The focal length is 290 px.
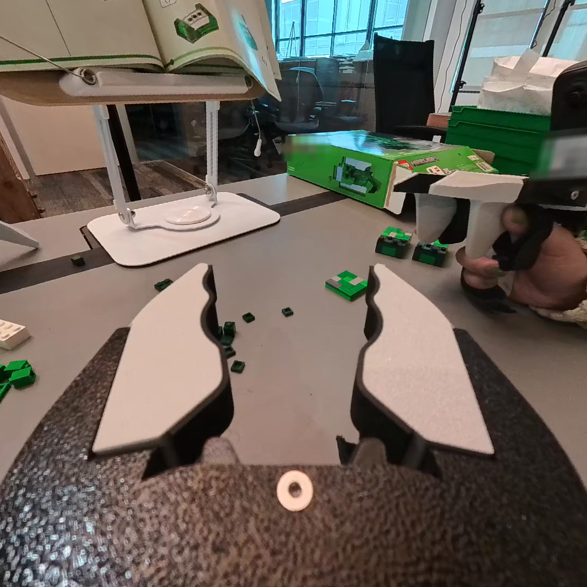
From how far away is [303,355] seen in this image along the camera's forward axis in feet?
0.729

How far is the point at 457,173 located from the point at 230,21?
285 mm

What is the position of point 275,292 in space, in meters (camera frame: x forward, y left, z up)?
(0.285, 0.018, 0.002)

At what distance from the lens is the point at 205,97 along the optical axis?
0.338 metres

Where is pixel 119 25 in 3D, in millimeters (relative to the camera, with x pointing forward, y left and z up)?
(241, 147, 227)

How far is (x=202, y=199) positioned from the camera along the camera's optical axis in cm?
46.9

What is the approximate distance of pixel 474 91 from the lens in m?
3.538

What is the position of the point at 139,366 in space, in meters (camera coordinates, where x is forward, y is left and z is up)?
(0.077, 0.040, -0.019)

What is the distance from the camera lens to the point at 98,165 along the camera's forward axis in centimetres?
314.3

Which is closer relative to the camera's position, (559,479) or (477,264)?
(559,479)

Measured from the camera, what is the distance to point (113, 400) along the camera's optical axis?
0.224 ft

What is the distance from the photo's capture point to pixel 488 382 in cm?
7.4

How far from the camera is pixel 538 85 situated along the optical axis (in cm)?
49.3

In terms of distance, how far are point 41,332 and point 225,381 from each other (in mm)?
243

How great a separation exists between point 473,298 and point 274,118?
3616 mm

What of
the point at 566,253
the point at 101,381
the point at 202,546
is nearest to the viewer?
the point at 202,546

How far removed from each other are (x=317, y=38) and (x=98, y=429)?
6.380 metres

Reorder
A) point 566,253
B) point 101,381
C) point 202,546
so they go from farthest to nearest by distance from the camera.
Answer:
point 566,253
point 101,381
point 202,546

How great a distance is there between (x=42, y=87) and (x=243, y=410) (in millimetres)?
299

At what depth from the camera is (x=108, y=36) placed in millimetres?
238

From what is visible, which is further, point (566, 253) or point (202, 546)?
point (566, 253)

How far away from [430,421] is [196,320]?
6.9 centimetres
